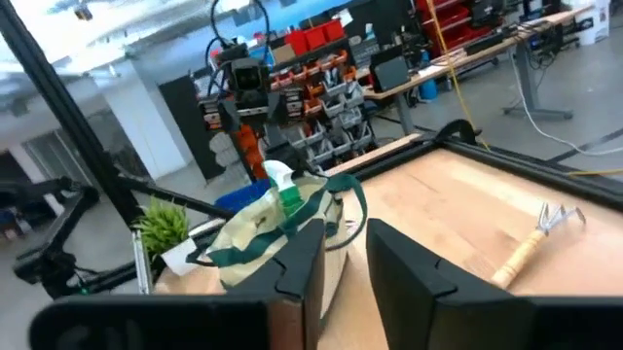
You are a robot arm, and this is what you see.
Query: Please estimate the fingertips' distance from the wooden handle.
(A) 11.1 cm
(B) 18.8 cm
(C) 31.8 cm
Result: C
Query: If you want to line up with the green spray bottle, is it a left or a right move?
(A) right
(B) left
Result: B
